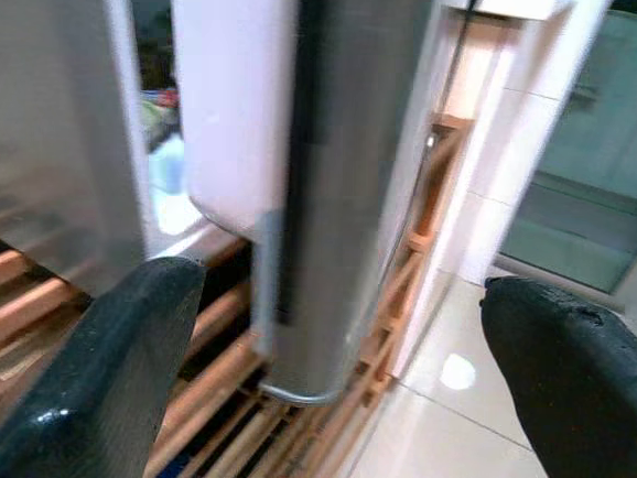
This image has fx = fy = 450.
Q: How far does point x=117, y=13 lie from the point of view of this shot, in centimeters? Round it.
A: 15 cm.
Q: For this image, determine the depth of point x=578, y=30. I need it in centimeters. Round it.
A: 91 cm.
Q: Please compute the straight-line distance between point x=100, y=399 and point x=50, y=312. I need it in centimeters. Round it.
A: 26 cm.
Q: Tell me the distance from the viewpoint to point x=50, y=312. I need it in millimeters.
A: 272 mm.
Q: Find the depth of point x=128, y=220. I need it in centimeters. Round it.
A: 19 cm.
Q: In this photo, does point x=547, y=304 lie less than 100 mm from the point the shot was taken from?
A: Yes.
